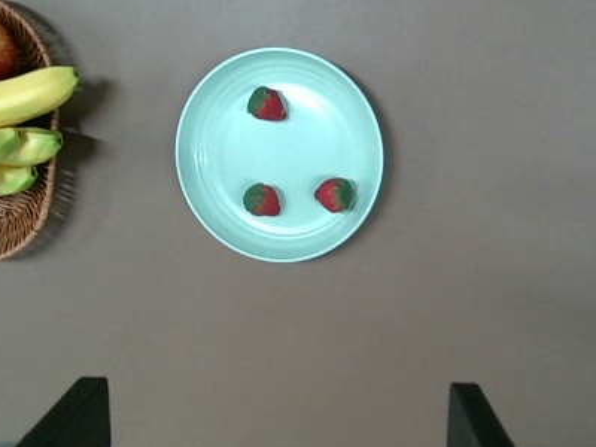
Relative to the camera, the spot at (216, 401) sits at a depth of 63.3 centimeters.
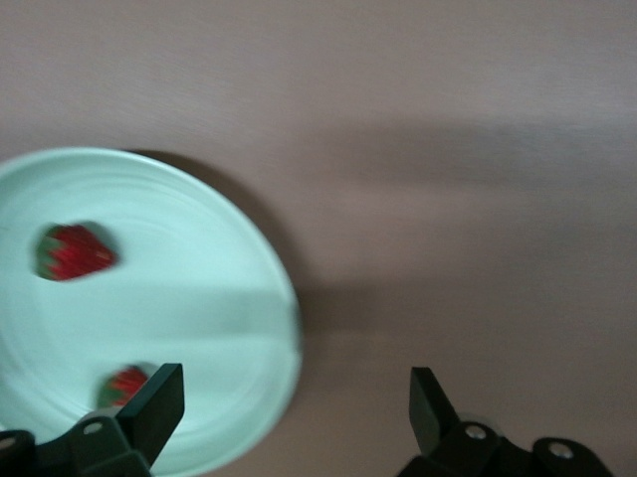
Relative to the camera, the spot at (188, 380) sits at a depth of 23.8 centimeters.
